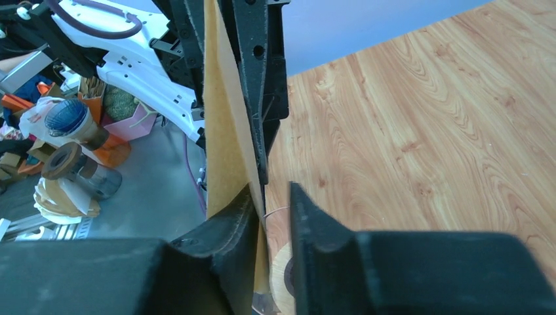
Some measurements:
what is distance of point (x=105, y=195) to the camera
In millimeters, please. About 734 millimeters
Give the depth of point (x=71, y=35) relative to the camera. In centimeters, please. About 39.0 centimeters
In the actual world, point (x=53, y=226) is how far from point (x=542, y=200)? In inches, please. About 41.2 inches
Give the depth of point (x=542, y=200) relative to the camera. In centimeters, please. About 38.3 centimeters
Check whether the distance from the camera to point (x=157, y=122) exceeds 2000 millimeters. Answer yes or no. No
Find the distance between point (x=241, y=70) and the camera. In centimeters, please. About 17.6 centimeters
